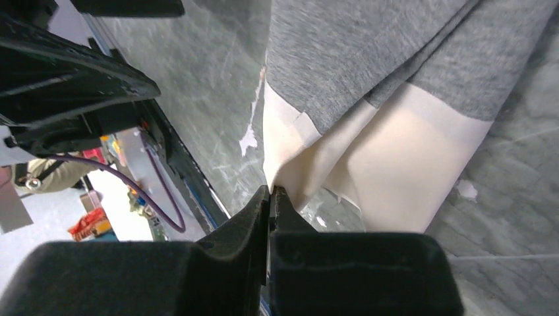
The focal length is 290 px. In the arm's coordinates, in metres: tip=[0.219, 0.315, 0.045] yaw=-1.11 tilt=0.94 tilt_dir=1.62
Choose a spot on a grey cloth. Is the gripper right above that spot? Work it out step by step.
Grey cloth: pixel (352, 46)
Where the gripper would land: (318, 170)
Error right in the image ≈ 0.026 m
Error up in the image ≈ 0.073 m
Image right, in the arm's axes = (cos(yaw), sin(yaw)) = (cos(-1.11), sin(-1.11)) = (0.445, -0.896)
Image up, in the arm's axes = (-sin(yaw), cos(yaw)) = (0.896, 0.445)
Move = error right * image right + error up * image up = 0.026 * (0.445, -0.896) + 0.073 * (0.896, 0.445) = (0.077, 0.009) m
Goal = tip + move = (0.219, 0.315) + (0.077, 0.009) = (0.296, 0.324) m
Length of the move = sqrt(0.077^2 + 0.009^2) = 0.078 m
Lined up (within 0.02 m)? 0.078 >= 0.02, so no
